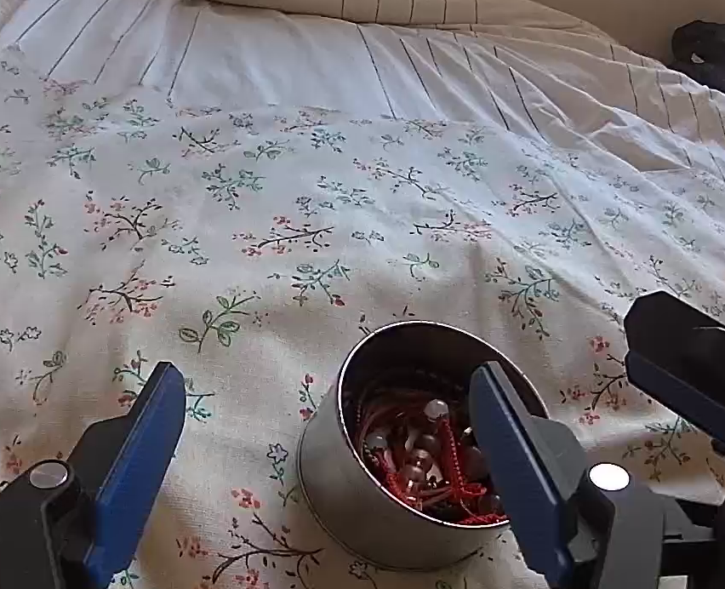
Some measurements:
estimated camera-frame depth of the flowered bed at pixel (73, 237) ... 29.7 centimeters
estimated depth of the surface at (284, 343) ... 25.2 centimeters
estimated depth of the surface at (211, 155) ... 38.6 centimeters
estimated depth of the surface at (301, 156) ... 40.7 centimeters
